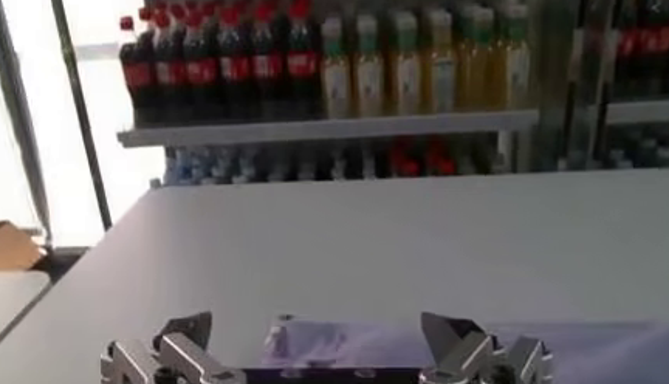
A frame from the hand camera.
Q: Report the depth value at point (229, 325).
A: approximately 34.9 centimeters
Q: Give the depth of point (152, 254) relative to the camera.
A: approximately 44.3 centimeters
Q: Give an estimate of the distance between point (352, 146) and point (295, 192).
A: approximately 80.0 centimeters
Q: Which has more distance from the camera: point (95, 107) or point (547, 186)?
A: point (95, 107)
Q: Where along the depth axis is point (352, 146), counting from the camera?
A: approximately 133.8 centimeters
Q: From the camera, how far is point (295, 192)?
A: approximately 55.2 centimeters
Q: Depth to point (497, 200), please.
A: approximately 51.4 centimeters
